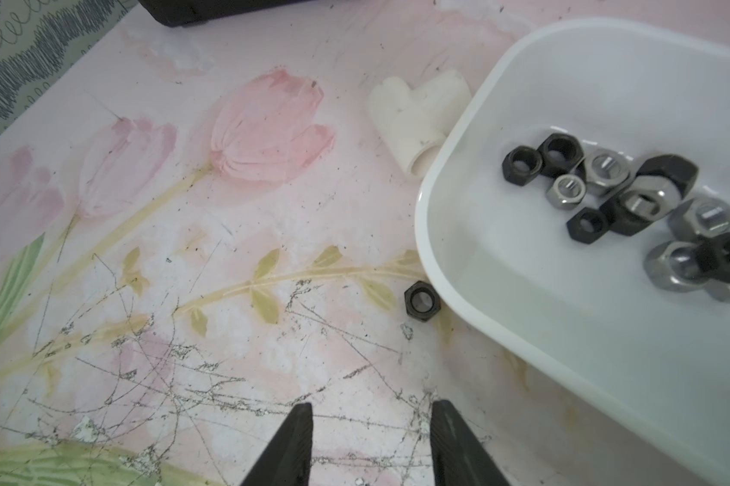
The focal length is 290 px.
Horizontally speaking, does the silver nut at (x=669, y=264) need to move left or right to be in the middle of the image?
Left.
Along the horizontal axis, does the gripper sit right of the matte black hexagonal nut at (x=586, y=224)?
No.
